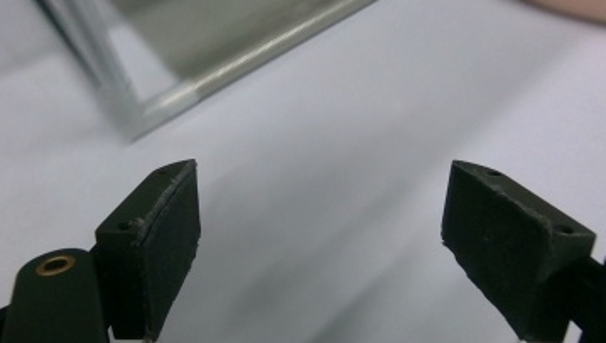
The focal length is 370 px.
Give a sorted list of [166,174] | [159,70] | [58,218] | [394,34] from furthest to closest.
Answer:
[394,34]
[159,70]
[58,218]
[166,174]

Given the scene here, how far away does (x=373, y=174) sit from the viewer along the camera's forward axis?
0.163 m

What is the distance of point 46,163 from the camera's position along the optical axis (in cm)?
15.7

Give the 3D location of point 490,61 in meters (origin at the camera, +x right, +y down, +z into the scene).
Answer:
(0.101, -0.060, 0.199)

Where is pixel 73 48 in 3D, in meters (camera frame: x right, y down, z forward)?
(-0.123, -0.066, 0.189)

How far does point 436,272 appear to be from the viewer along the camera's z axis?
14.4cm

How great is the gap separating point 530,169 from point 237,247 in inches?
5.27

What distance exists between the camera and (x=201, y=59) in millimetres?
190

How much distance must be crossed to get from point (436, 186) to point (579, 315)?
0.307 ft

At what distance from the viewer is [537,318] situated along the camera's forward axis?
0.238 feet

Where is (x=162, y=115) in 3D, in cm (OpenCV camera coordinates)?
(-6.4, -2.6, 16.4)

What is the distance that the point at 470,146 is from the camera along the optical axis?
0.565 feet

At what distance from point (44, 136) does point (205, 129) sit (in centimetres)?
7.4

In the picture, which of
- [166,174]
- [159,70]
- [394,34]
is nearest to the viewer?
[166,174]

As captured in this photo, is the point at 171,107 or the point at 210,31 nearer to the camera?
the point at 171,107

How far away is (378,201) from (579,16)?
175mm

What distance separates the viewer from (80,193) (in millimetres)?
152

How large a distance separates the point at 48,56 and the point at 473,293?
23.1cm

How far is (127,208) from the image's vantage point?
0.072m

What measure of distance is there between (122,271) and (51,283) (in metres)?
0.011

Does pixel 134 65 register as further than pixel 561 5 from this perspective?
No

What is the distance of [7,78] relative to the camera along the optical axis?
179 mm

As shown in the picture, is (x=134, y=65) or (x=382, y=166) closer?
(x=382, y=166)
